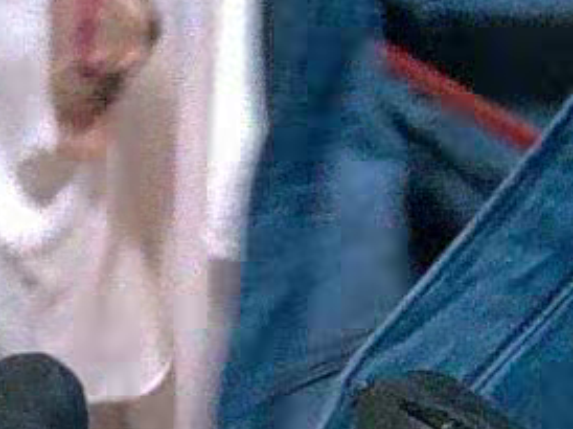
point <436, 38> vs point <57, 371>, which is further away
Point <436, 38>.
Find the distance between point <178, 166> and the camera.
710 millimeters.
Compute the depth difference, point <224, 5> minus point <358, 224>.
317 millimeters.
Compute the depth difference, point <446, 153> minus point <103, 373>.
-457 millimeters.
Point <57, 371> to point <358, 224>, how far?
232 millimeters.
